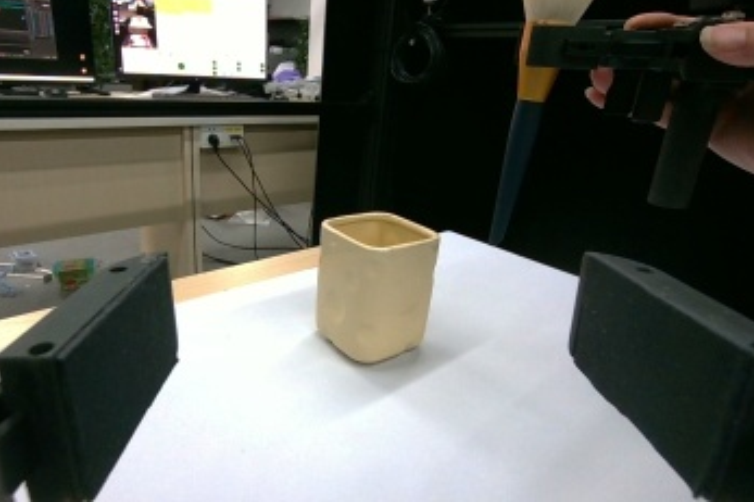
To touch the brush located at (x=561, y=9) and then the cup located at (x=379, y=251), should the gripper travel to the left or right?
left
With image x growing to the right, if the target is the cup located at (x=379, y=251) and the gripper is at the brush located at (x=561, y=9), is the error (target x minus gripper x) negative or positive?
negative
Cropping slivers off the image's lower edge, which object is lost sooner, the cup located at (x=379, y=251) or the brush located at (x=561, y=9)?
the cup
